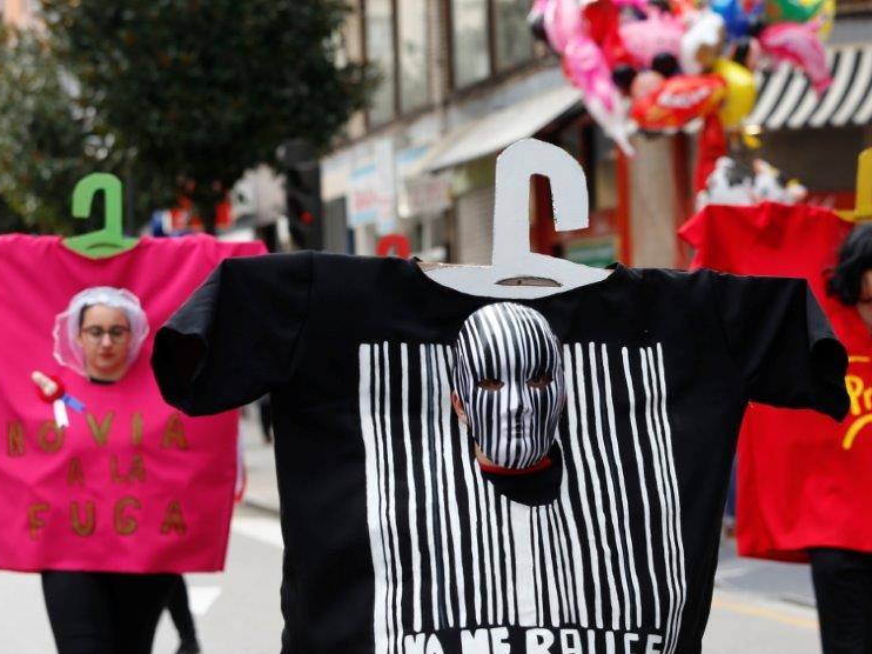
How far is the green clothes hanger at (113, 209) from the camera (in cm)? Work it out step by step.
Edges: (100, 172), (100, 259)
Physical size ≈ 25.6 cm
Size in the image = 259 - 172 = 87 px
Focal length ≈ 1950 px
Depth = focal length · physical size / size in the image = 1950 · 25.6 / 87 = 573.8 cm
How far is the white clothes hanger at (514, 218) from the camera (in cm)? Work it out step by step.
Edges: (424, 271), (610, 271)
Physical size ≈ 31.5 cm
Size in the image = 610 - 424 = 186 px
Depth = focal length · physical size / size in the image = 1950 · 31.5 / 186 = 330.2 cm
